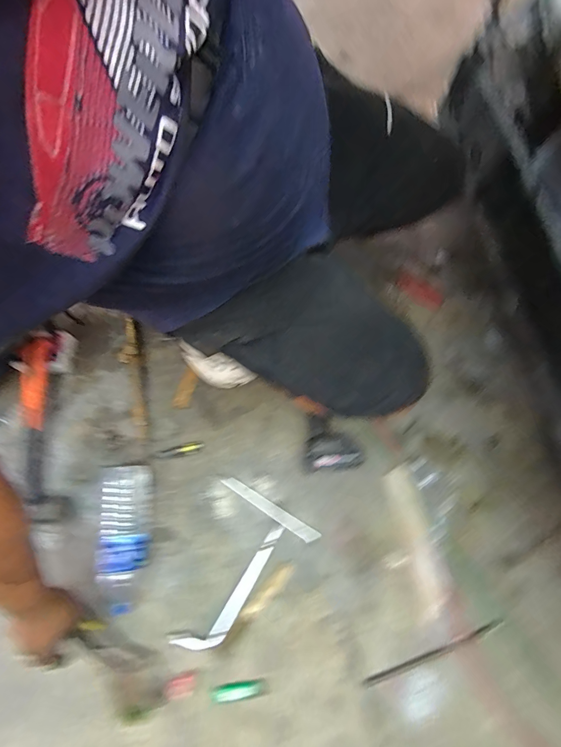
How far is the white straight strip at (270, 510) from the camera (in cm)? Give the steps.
Opposite edges: (223, 478), (316, 540)
Physical span ≈ 23.5 cm
Span in pixels = √((316 − 223)² + (540 − 478)²) = 112 px
Focal length ≈ 350 px
Distance = focal length × physical span / span in pixels = 350 × 23.5 / 112 = 73.4 cm
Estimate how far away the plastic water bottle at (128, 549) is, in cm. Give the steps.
Opposite edges: (130, 464), (118, 615)
Physical span ≈ 29.5 cm
Span in pixels = √((130 − 118)² + (615 − 464)²) = 151 px
Distance = focal length × physical span / span in pixels = 350 × 29.5 / 151 = 68.4 cm
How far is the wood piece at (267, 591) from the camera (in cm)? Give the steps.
Opposite edges: (292, 566), (245, 617)
Physical span ≈ 13.8 cm
Span in pixels = √((292 − 245)² + (617 − 566)²) = 69 px
Distance = focal length × physical span / span in pixels = 350 × 13.8 / 69 = 70.0 cm
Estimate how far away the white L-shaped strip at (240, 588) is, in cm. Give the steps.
Opposite edges: (284, 528), (170, 644)
Physical span ≈ 31.4 cm
Span in pixels = √((284 − 170)² + (644 − 528)²) = 163 px
Distance = focal length × physical span / span in pixels = 350 × 31.4 / 163 = 67.4 cm
